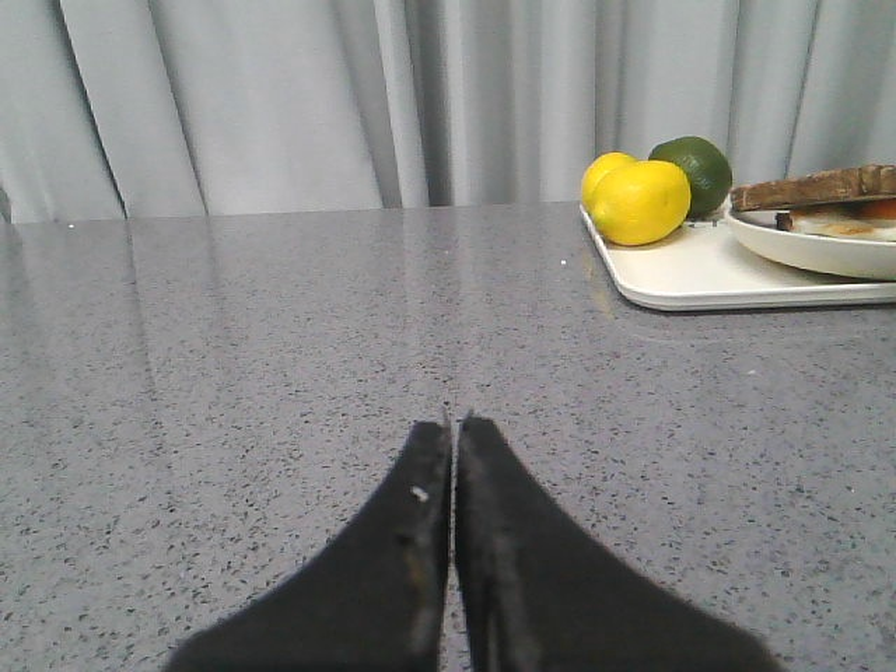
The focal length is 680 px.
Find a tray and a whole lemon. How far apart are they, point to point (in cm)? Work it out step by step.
Tray: pixel (697, 269), depth ≈ 47.1 cm
Whole lemon: pixel (641, 199), depth ≈ 49.9 cm
Difference in the image plane ≈ 6.0 cm
Depth difference = 49.9 - 47.1 = 2.8 cm
Straight-line distance = √(difference in the image plane² + depth difference²) = √(6.0² + 2.8²) = 6.6 cm
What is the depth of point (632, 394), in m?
0.323
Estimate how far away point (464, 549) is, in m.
0.100
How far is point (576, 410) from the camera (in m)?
0.313
